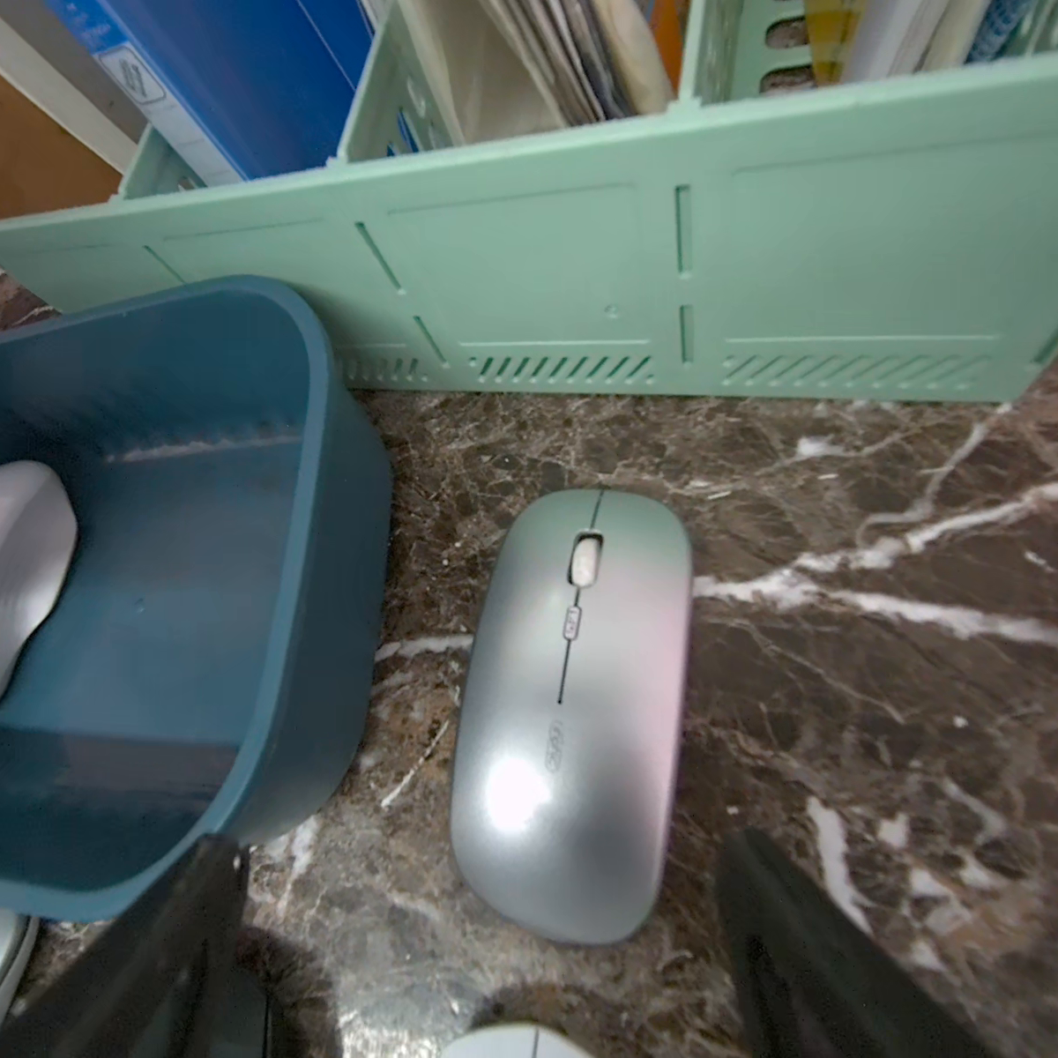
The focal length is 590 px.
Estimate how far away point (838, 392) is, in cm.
17.1
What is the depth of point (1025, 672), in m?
0.14
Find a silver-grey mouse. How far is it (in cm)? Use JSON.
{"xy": [579, 651], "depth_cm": 15.2}
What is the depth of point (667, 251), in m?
0.14
